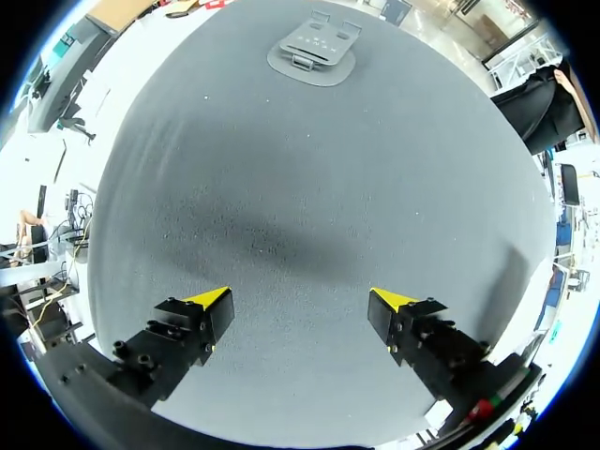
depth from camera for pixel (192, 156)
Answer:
Close to 5.4 inches.
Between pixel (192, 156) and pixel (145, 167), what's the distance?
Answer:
roughly 2.1 inches
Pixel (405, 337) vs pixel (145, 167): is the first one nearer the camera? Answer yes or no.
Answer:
Yes.
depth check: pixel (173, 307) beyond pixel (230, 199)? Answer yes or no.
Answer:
No.
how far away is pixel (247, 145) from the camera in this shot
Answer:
Somewhere near 5.6 inches.
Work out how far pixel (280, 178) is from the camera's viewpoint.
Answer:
Looks like 5.7 inches.
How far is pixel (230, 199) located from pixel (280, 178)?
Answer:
I'd say 1.6 inches.
